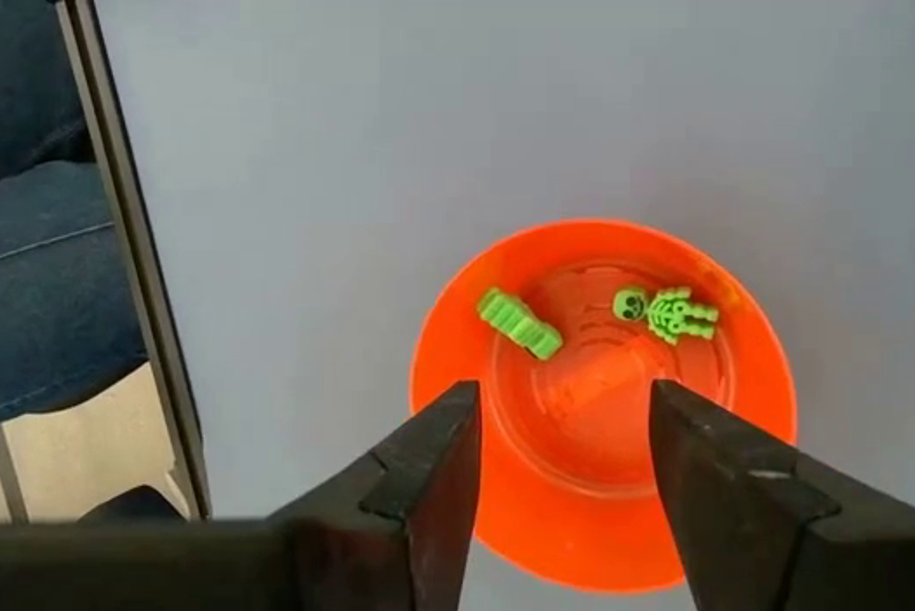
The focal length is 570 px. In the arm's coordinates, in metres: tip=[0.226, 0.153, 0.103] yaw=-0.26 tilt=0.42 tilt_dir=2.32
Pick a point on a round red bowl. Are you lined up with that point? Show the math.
Round red bowl: pixel (604, 392)
Spot straight below the gripper: (642, 327)
Gap right in the picture ≈ -0.013 m
Gap up in the picture ≈ -0.025 m
Picture right, in the arm's axes = (cos(yaw), sin(yaw)) = (cos(-0.26), sin(-0.26)) = (0.966, -0.257)
Picture up, in the arm's axes = (-sin(yaw), cos(yaw)) = (0.257, 0.966)
Move = gap right × picture right + gap up × picture up = -0.013 × (0.966, -0.257) + (-0.025) × (0.257, 0.966) = (-0.019, -0.021) m
New position = tip + move = (0.226, 0.153) + (-0.019, -0.021) = (0.207, 0.132) m
Distance to move = √((-0.019)² + (-0.021)²) = 0.028 m
Lined up (within 0.02 m)? 0.028 ≥ 0.02, so no
